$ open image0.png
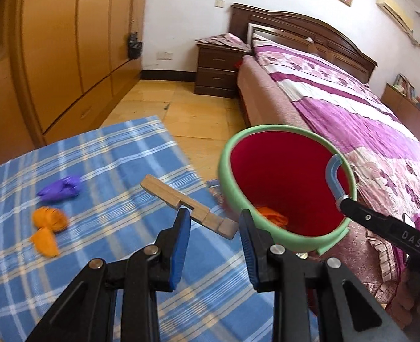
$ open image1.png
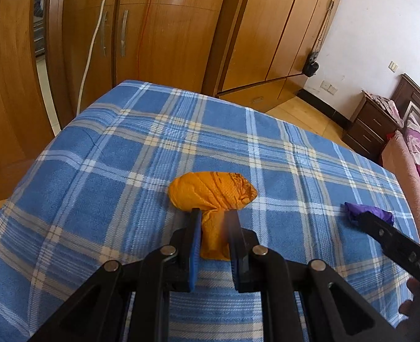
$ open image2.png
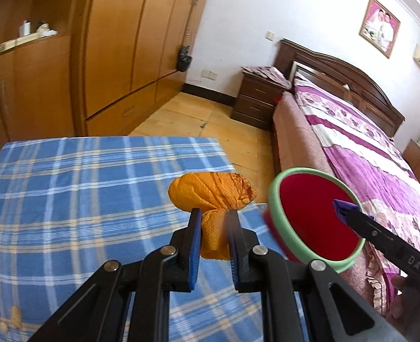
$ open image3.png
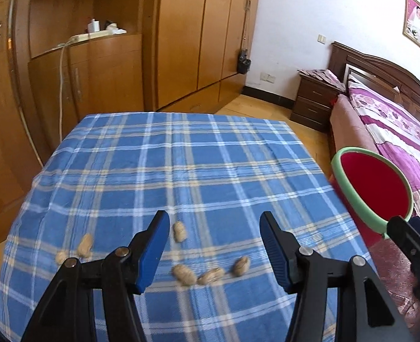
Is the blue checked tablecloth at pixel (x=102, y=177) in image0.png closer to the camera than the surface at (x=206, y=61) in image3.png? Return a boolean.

True

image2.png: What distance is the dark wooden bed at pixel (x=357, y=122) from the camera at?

About 1.465 metres.

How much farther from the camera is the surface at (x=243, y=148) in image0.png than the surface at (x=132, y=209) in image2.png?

0.081 metres.

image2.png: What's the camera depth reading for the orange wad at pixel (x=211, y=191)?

About 0.124 metres.

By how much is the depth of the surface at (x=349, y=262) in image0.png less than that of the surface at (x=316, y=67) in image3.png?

1.311 metres.

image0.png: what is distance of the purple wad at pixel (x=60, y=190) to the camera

About 0.201 metres.

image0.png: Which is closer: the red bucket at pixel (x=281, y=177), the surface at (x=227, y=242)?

The surface at (x=227, y=242).

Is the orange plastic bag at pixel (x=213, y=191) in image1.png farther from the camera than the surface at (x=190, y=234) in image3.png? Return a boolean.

False

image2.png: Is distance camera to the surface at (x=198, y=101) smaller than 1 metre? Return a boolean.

False

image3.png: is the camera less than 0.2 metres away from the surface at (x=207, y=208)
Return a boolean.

False

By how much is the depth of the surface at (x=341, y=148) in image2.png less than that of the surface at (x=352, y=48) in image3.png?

0.471 metres.

